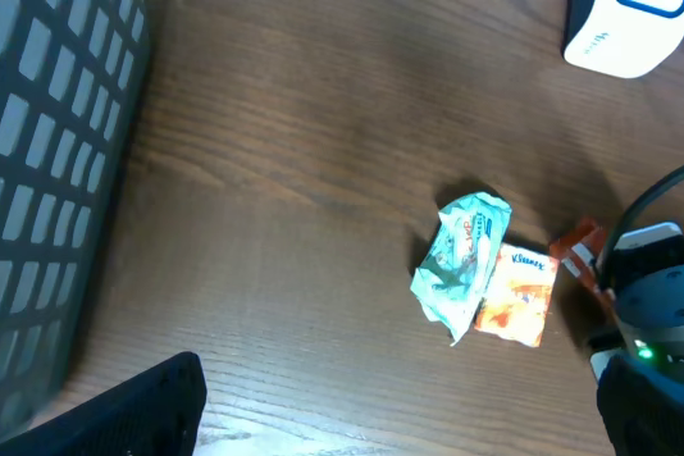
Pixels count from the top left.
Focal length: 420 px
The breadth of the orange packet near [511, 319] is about 5.0 cm.
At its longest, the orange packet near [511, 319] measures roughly 7.4 cm.
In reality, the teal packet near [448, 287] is 4.9 cm wide.
